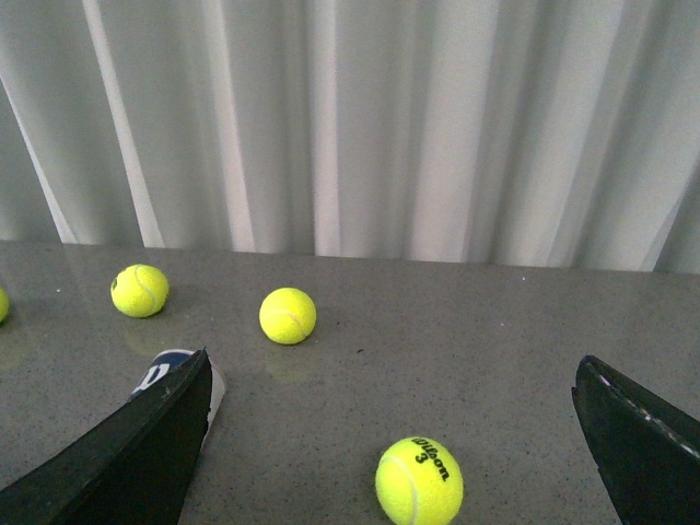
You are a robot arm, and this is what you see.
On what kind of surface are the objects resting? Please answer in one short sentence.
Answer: The objects are resting on a dark grey, speckled flat surface.
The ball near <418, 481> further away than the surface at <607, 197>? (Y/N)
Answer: N.
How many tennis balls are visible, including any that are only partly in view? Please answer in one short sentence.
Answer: There are four tennis balls visible, one of which is cut off by the left edge.
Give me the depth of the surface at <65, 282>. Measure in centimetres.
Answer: 64.4 centimetres.
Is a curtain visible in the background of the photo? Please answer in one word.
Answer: Yes
